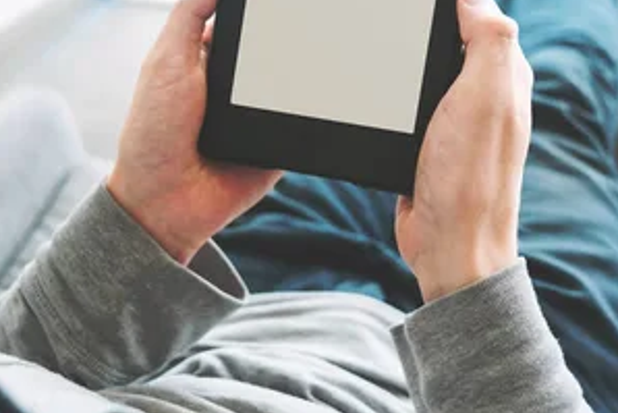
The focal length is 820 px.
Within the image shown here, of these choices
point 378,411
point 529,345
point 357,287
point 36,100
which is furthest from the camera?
point 36,100

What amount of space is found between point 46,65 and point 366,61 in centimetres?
160

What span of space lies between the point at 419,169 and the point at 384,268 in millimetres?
270

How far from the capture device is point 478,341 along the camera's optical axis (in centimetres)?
49

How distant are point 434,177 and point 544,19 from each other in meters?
0.57

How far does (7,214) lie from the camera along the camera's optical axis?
86 cm

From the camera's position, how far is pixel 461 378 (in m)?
0.50

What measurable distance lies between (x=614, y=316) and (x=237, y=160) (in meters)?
0.37

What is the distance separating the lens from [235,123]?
0.58 m

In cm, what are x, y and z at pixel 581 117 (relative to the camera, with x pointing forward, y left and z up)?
(90, -30, 10)

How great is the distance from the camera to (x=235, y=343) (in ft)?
2.28

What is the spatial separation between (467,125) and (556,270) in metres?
0.28

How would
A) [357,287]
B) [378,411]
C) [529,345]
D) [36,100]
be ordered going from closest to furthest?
[529,345]
[378,411]
[357,287]
[36,100]

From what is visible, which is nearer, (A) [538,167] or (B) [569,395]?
(B) [569,395]

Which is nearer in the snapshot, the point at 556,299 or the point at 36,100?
the point at 556,299

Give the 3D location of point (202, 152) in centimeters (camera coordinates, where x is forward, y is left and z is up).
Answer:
(59, 8, 4)

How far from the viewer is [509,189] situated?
52cm

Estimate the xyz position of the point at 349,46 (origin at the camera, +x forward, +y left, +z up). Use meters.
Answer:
(0.55, -0.03, 0.11)

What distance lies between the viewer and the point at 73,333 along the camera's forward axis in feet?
1.89

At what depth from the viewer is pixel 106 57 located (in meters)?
1.98

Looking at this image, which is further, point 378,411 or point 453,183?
point 378,411

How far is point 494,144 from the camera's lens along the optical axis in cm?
51

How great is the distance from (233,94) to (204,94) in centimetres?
2
